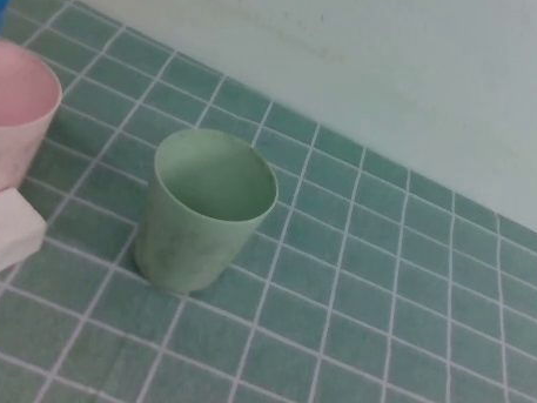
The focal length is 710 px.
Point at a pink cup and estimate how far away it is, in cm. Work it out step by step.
Position in the image: (22, 88)
Edge pixels: (23, 49), (23, 178)
Apparent span = 178 − 49 = 129 px
Real span ≈ 7.9 cm
Distance = focal length × real span ÷ apparent span = 710 × 7.9 ÷ 129 = 43.5 cm
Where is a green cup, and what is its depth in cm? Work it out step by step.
Position in the image: (213, 188)
Edge pixels: (189, 290), (226, 132)
Apparent span = √((226 − 189)² + (290 − 132)²) = 162 px
Real span ≈ 10.6 cm
Distance = focal length × real span ÷ apparent span = 710 × 10.6 ÷ 162 = 46.5 cm
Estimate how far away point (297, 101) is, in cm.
68.5
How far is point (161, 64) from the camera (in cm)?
64.3
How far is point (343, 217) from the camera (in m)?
0.604
